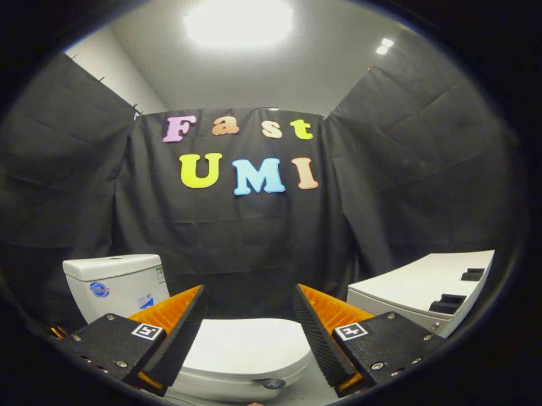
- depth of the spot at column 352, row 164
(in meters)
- 1.165 meters, roughly.
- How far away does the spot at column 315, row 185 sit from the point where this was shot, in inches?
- Roughly 49.9 inches from the viewpoint.
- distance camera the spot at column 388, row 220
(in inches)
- It's 34.4 inches away.
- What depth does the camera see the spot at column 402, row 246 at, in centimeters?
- Roughly 76.4 centimeters.
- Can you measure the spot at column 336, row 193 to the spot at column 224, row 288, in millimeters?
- roughly 1027 millimeters
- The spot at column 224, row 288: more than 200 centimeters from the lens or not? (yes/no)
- No
